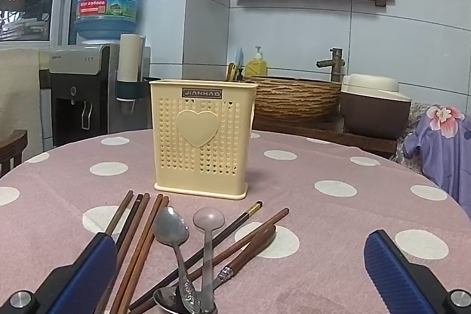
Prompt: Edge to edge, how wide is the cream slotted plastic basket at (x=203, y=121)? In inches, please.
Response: The cream slotted plastic basket at (x=203, y=121): about 5.1 in.

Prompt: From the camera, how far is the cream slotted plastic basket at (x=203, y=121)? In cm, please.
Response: 39.7 cm or so.

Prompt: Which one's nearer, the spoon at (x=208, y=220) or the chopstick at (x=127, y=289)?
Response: The chopstick sits closer.

